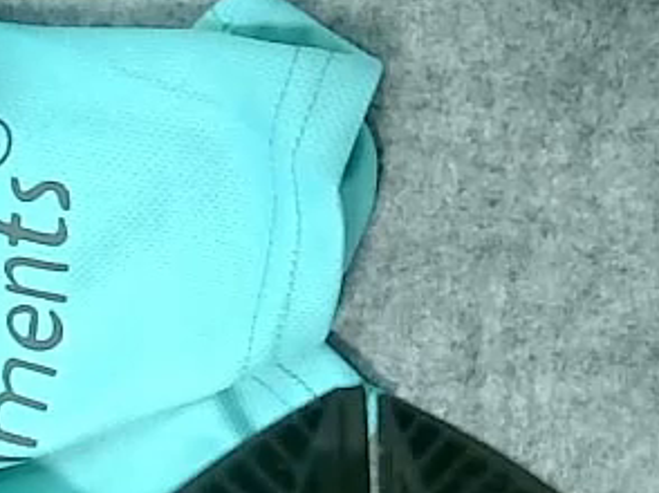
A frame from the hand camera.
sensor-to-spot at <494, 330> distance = 9.0 in
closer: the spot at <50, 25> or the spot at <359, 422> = the spot at <359, 422>
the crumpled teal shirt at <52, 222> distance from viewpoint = 8.7 in
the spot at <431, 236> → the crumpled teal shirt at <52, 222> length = 3.2 in
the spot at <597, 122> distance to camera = 8.4 in
